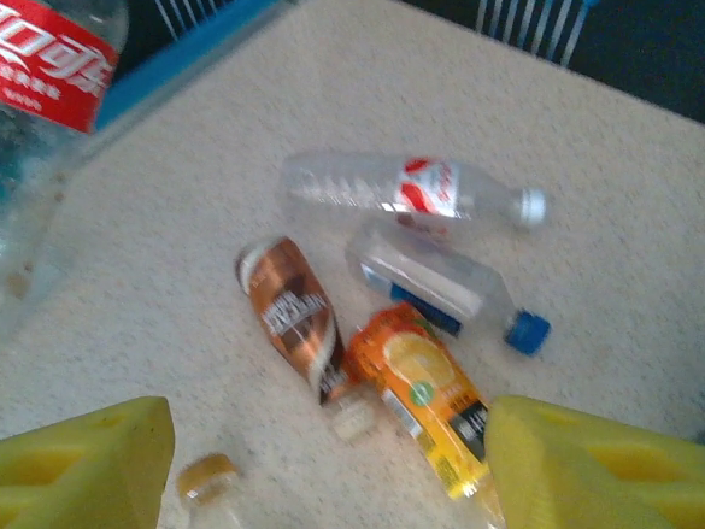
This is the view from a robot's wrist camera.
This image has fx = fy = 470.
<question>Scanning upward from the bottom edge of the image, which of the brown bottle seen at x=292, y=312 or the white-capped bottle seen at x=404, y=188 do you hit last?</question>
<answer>The white-capped bottle</answer>
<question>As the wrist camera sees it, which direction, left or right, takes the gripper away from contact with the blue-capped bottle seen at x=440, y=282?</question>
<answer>Left</answer>
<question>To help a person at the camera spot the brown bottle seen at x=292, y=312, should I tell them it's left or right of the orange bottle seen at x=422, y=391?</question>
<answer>Left</answer>
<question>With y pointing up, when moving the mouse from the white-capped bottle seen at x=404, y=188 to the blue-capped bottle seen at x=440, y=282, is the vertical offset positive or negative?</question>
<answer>Negative</answer>
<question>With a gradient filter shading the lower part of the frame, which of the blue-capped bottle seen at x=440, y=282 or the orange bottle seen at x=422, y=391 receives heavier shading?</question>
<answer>The orange bottle</answer>
